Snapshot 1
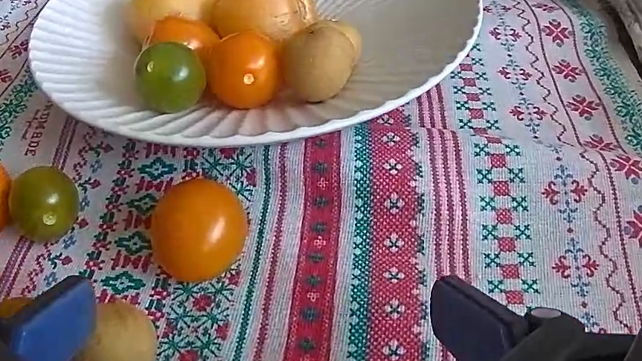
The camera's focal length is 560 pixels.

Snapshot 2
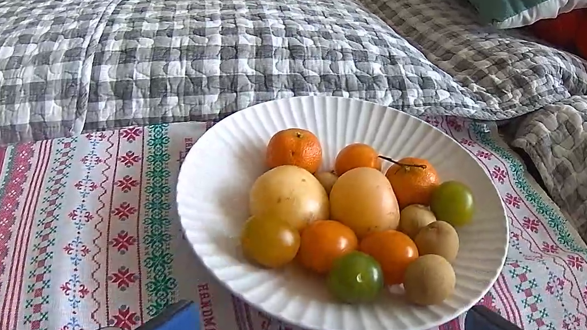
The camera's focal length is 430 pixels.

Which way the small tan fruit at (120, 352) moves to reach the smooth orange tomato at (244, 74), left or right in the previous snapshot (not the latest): right.
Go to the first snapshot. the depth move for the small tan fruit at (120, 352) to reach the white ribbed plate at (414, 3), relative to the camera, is farther
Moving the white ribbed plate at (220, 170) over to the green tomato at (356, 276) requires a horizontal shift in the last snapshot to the right.
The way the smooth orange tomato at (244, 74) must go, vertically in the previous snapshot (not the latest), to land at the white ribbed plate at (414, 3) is up.
